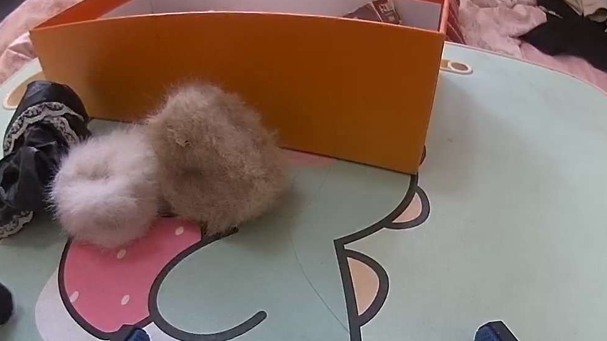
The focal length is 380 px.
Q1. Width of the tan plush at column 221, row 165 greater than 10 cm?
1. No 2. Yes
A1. 1.

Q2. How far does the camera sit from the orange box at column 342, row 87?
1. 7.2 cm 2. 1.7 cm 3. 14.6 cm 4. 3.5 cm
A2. 3.

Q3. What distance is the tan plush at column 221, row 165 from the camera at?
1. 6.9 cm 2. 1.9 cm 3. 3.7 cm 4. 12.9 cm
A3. 4.

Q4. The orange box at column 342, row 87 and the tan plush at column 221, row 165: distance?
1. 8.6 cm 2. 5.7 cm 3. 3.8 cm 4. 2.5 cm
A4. 2.

